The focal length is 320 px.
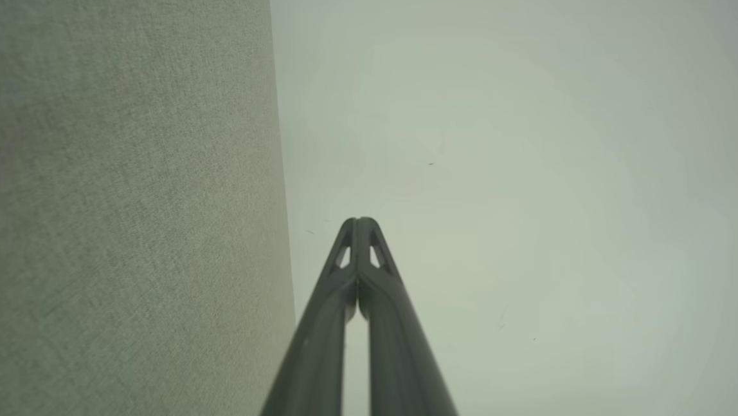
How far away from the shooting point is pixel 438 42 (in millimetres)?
494

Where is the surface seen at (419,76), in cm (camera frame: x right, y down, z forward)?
(8.4, -22.2, 52.2)

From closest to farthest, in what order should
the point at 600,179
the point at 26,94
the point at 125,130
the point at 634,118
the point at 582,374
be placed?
the point at 26,94 < the point at 125,130 < the point at 634,118 < the point at 600,179 < the point at 582,374

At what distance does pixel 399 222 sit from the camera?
2.213 feet

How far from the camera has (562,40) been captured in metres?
0.47

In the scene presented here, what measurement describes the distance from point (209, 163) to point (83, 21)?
0.09m

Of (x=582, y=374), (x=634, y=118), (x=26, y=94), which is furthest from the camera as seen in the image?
(x=582, y=374)

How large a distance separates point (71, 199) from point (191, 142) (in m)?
0.07

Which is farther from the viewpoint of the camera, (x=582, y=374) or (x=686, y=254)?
(x=582, y=374)

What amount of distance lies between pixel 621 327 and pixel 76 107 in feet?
3.15

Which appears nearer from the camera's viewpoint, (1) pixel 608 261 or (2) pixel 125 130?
(2) pixel 125 130

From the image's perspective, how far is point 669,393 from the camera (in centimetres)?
80.0

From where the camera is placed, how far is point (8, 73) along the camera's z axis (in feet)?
0.26

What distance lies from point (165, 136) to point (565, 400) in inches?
41.89

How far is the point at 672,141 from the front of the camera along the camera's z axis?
0.52m

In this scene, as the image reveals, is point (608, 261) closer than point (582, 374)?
Yes

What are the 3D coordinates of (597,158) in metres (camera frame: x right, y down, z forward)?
(0.397, -0.087, 0.553)

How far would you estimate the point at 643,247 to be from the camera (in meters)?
0.62

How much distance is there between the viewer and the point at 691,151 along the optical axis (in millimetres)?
526

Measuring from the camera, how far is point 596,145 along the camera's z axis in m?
0.54

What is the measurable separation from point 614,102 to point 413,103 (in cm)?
32.2

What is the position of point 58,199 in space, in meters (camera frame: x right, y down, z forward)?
(-0.106, -0.003, 0.098)

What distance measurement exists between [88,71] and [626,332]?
98.4 cm
